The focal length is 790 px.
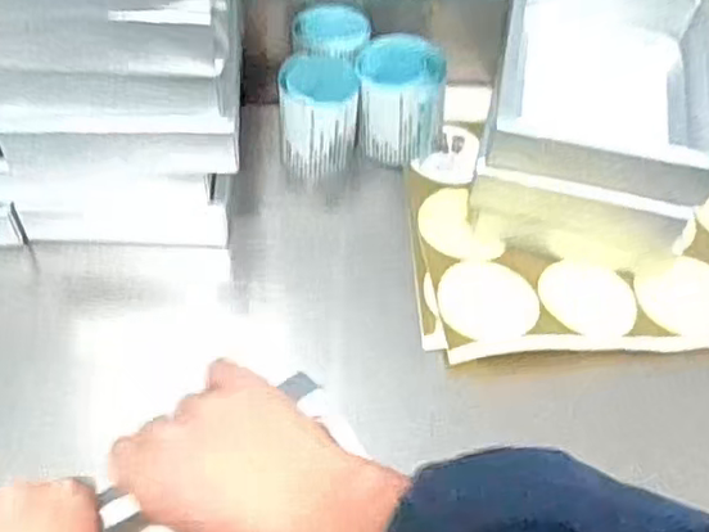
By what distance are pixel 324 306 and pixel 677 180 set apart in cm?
29.3

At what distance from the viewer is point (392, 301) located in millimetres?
654

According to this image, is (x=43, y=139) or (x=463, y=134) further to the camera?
(x=463, y=134)

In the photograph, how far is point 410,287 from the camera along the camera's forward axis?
2.144 ft

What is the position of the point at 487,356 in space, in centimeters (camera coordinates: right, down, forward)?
(10.2, 7.0, 60.6)

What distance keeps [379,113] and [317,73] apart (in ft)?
0.203

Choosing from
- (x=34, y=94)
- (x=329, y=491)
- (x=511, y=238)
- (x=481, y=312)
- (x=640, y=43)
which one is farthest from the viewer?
(x=640, y=43)

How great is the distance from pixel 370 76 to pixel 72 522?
45.6 cm

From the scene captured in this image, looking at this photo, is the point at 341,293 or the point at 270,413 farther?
the point at 341,293

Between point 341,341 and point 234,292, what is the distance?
106mm

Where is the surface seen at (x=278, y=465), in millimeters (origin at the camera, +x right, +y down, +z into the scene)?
(-32, 83, 324)

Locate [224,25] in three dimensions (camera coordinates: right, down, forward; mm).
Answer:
(-80, -147, 489)

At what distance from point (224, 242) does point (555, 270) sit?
10.77 inches

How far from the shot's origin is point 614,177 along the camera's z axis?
61.9cm

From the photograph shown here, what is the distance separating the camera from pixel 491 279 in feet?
2.070

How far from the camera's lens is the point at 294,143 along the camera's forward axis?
68.0 cm

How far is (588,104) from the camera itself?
723 mm

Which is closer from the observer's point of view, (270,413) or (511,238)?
(270,413)

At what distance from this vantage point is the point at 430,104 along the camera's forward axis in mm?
677

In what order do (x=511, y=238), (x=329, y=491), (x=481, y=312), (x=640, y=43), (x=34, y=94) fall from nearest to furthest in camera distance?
(x=329, y=491) → (x=34, y=94) → (x=481, y=312) → (x=511, y=238) → (x=640, y=43)

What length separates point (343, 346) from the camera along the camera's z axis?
65.8 centimetres

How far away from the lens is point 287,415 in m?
0.332

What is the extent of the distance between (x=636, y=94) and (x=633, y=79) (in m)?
0.023
